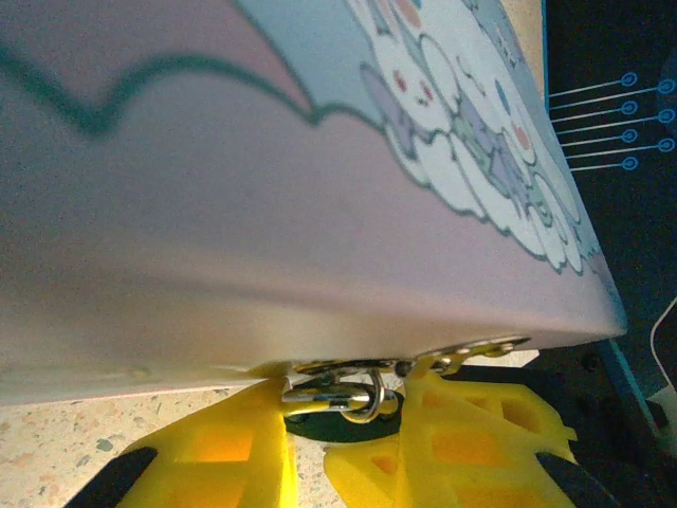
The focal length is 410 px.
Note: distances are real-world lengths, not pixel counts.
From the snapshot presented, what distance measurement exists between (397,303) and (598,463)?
100 mm

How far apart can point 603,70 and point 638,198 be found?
18.1 cm

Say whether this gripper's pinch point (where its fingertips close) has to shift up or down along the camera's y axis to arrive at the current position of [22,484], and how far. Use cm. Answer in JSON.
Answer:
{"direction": "down", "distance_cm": 2.4}

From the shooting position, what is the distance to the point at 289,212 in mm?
41

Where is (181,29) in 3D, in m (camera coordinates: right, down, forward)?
(-0.015, -0.021, 0.038)

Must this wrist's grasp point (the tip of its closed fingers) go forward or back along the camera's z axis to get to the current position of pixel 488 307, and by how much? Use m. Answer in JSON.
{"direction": "back", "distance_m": 0.027}

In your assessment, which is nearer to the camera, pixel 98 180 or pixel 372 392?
pixel 98 180

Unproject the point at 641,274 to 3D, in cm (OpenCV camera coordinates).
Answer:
(41.7, 2.9, 56.0)

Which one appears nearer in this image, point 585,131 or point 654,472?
point 654,472

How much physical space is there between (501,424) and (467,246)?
3.1 cm

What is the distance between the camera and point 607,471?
0.109 metres

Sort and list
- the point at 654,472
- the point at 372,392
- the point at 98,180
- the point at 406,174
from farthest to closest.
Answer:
the point at 654,472, the point at 372,392, the point at 406,174, the point at 98,180

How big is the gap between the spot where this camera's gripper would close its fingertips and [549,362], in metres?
0.097

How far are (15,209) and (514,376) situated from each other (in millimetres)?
131

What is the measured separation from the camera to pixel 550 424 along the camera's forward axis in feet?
0.378

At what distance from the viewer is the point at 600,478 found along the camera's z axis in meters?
0.107

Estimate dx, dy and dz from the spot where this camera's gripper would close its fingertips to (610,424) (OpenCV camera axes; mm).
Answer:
(82, 18, 31)

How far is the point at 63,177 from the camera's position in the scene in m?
0.030

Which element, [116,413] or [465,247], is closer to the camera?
[465,247]

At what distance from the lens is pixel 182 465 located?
0.193 ft

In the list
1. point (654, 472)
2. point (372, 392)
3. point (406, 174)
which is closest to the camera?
point (406, 174)

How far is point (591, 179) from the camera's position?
582 millimetres

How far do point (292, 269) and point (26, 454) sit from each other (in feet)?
0.358

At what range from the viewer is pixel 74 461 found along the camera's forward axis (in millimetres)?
111

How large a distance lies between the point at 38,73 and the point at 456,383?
0.123 meters

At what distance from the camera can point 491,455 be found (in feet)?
0.202

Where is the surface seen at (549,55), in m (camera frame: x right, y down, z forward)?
(0.308, -0.289, 0.595)
